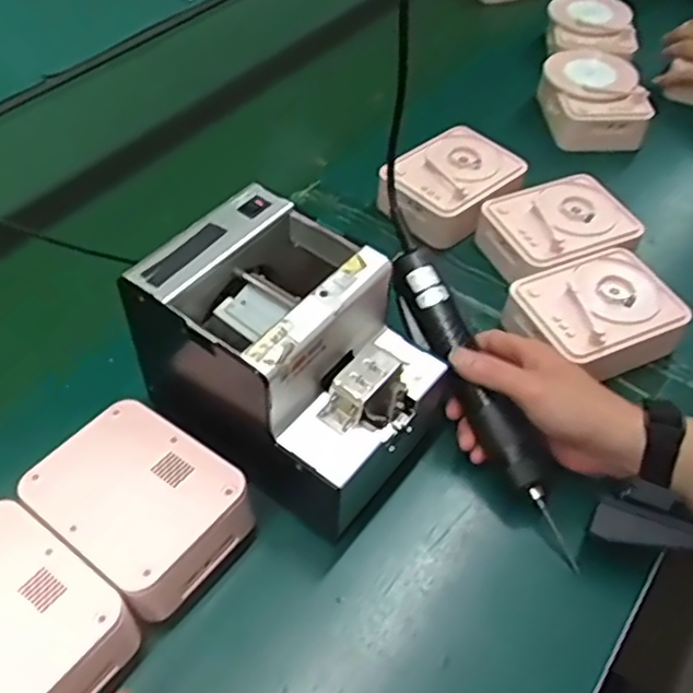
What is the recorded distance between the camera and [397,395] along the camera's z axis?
0.474 metres

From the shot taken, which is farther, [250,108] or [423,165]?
[250,108]

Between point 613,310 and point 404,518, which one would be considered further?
point 613,310

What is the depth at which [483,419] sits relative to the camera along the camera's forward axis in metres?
0.512

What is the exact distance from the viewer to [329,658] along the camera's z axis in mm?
445

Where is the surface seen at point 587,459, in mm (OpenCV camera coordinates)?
(165, 78, 491)

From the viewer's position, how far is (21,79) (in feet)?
3.698

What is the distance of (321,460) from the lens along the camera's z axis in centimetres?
46.3

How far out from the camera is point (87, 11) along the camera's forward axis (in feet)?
3.569

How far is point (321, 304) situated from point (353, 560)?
178 millimetres

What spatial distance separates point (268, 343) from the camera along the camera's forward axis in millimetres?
415

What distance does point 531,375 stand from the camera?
49.0 cm

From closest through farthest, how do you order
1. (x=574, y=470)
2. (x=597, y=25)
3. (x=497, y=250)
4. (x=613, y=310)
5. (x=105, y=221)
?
1. (x=574, y=470)
2. (x=613, y=310)
3. (x=497, y=250)
4. (x=597, y=25)
5. (x=105, y=221)

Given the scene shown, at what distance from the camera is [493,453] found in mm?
511

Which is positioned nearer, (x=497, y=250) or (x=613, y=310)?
(x=613, y=310)

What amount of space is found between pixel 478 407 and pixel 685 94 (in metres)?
0.555

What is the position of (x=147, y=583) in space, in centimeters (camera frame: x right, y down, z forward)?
(-11.5, 13.6, 41.2)

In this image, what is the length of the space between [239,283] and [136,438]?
0.126 m

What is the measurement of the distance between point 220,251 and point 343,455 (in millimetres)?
154

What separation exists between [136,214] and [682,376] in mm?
764

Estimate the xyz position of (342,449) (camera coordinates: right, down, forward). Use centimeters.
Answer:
(-0.2, 6.7, 46.2)

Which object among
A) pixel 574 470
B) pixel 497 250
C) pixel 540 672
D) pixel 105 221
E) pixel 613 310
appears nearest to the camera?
pixel 540 672

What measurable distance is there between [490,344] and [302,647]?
25.2 cm
